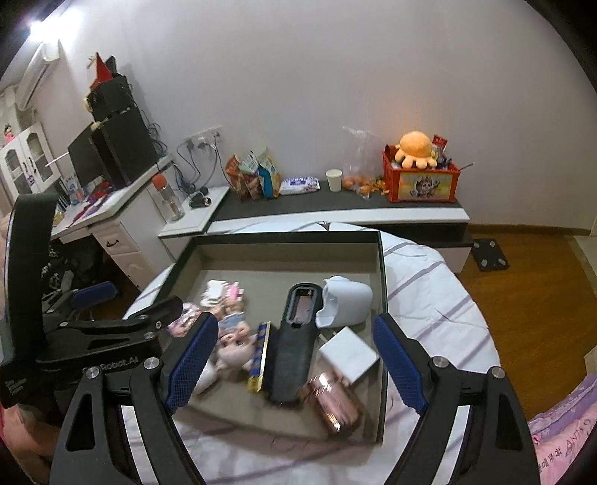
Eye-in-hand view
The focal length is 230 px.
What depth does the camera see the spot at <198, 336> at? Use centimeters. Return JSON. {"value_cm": 9.0}
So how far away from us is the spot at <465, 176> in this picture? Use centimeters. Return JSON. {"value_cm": 94.5}
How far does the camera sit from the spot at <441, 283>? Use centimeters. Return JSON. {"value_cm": 25.8}
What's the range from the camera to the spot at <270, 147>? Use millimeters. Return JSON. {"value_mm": 1048}
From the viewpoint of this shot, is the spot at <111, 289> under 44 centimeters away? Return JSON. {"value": true}
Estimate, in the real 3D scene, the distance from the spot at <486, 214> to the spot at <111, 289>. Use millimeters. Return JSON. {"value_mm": 1713}
